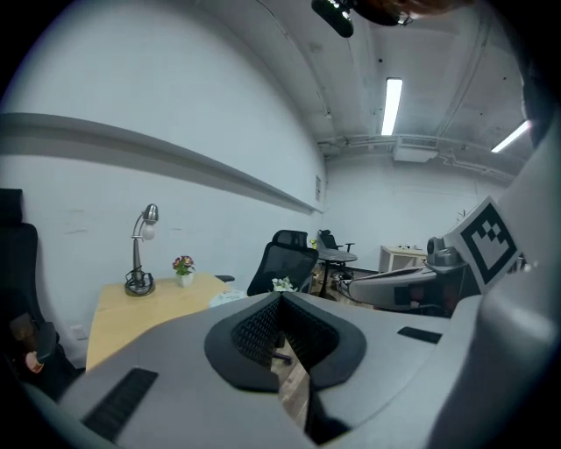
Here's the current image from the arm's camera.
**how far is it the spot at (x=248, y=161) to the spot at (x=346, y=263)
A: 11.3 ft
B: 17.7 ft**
A

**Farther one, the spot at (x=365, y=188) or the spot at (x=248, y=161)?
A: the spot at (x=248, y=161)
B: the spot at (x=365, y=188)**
B

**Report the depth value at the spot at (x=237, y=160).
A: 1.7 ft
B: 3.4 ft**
B

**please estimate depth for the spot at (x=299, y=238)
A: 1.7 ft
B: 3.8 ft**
B

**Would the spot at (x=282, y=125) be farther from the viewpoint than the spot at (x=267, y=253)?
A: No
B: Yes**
B

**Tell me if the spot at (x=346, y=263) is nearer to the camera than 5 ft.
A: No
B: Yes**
A

